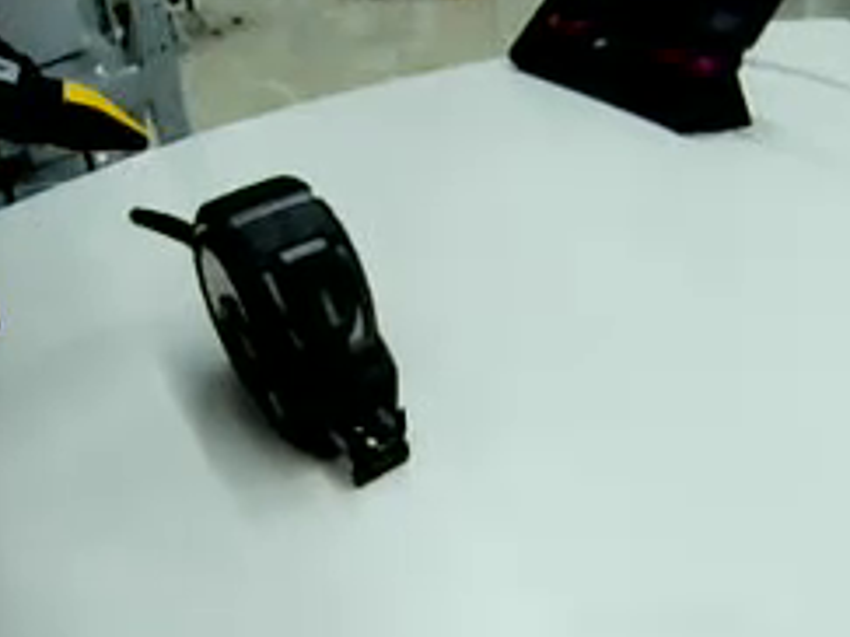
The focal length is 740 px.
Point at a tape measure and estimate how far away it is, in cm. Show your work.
Location: (295, 313)
Endpoints: (219, 198), (400, 464)
Size in pixels = sqrt((400 - 219)^2 + (464 - 198)^2) = 322 px
Real size ≈ 11.5 cm
Depth = focal length * real size / size in pixels = 740 * 11.5 / 322 = 26.4 cm
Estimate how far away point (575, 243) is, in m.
0.372
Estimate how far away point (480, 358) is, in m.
0.306
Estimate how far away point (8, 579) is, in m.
0.227
